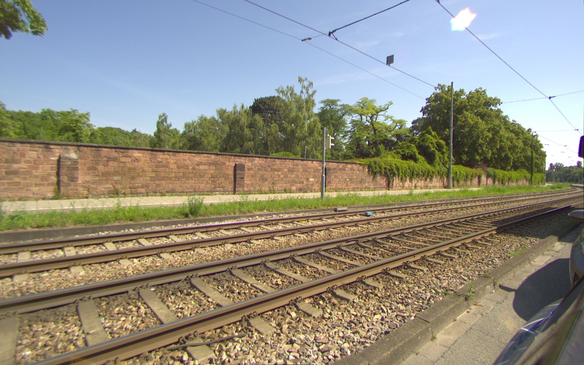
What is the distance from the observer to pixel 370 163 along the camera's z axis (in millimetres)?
23519

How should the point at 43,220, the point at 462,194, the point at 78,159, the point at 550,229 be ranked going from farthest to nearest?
the point at 462,194
the point at 78,159
the point at 550,229
the point at 43,220

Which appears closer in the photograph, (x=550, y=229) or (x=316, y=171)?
(x=550, y=229)

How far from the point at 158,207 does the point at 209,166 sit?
6.28 m

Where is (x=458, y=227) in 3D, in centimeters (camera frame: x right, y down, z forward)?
(521, 144, 922)

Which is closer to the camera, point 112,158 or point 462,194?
point 112,158

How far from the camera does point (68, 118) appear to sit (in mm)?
60258

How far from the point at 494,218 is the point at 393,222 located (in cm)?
468

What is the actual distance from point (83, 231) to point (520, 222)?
12.8 m

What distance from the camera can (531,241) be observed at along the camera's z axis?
7.21 metres

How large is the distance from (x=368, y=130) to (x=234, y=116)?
75.9 ft

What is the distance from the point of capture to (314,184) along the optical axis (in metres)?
19.7

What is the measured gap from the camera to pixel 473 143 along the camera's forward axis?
153ft

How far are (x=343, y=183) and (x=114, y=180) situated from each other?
1437cm

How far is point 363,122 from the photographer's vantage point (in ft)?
161

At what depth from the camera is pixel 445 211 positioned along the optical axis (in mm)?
13378

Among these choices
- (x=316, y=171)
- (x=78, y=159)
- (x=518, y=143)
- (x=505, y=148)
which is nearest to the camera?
(x=78, y=159)

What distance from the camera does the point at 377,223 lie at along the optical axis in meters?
9.42

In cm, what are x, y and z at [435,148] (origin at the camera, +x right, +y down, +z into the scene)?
(1515, -300, 3099)

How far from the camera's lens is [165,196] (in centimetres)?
1330

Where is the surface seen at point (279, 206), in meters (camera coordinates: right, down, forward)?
(-0.33, 0.93, 10.86)

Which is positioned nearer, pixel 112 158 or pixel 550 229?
pixel 550 229

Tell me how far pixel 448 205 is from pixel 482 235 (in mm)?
9569
